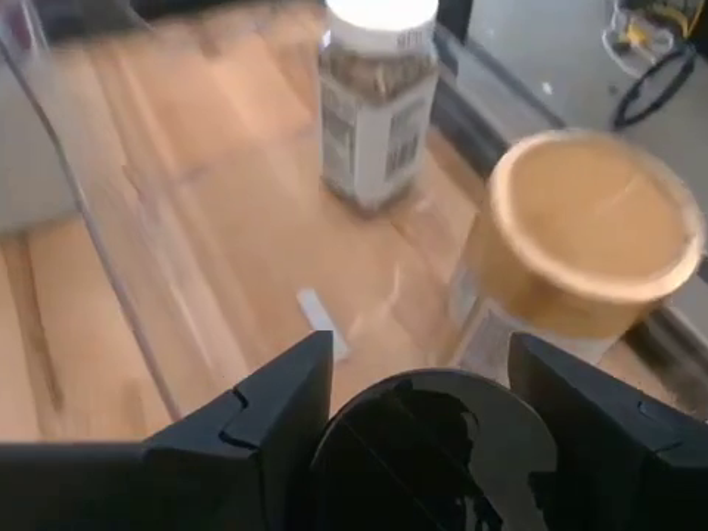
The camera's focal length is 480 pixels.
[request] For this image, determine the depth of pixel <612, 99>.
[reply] roughly 162.6 cm
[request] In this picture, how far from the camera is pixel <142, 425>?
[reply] roughly 20.4 cm
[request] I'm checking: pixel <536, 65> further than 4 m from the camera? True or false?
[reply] false
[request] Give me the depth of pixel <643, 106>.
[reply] roughly 157.8 cm
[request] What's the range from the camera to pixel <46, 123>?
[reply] roughly 22.1 cm
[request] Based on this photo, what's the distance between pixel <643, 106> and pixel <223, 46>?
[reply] roughly 169.0 cm
